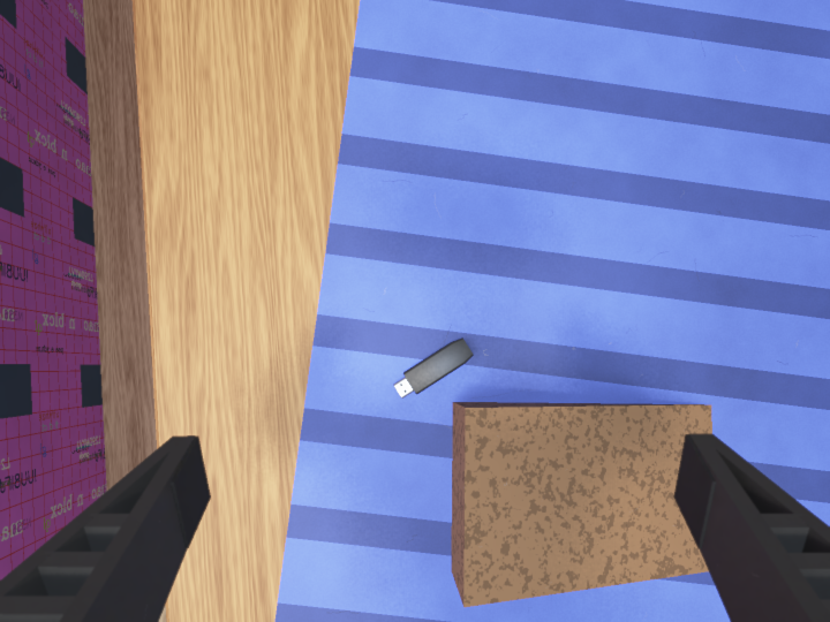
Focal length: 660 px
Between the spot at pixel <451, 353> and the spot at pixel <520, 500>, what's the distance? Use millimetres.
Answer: 76 mm
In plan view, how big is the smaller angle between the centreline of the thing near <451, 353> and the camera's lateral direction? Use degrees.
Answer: 33°
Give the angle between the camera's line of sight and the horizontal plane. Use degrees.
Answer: 84°
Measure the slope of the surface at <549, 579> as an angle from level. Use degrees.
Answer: 21°
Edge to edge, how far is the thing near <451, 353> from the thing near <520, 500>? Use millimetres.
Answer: 13 mm
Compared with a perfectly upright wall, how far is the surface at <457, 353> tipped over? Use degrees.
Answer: 88°
